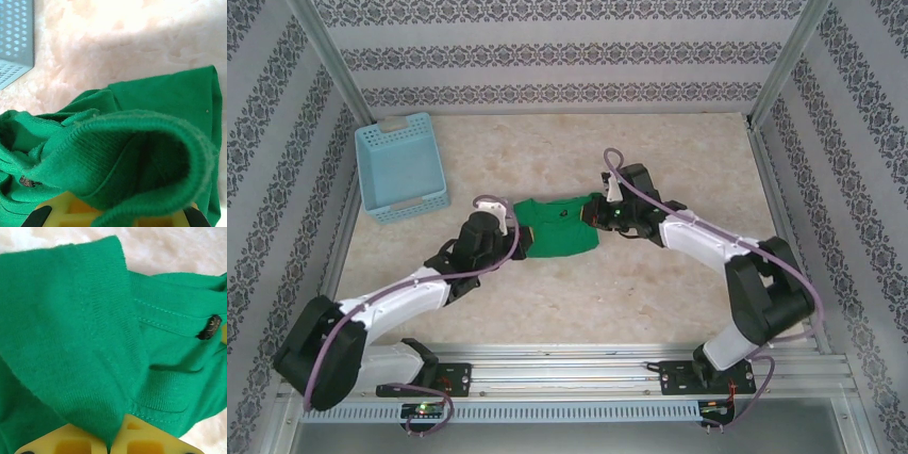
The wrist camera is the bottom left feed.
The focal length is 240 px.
As far as I can tell, the small dark tag at (210, 327) is 13.6 cm from the camera.
In camera coordinates, the surface at (72, 412) has a depth of 7.2 cm.
The depth of the surface at (210, 305) is 13.3 cm.
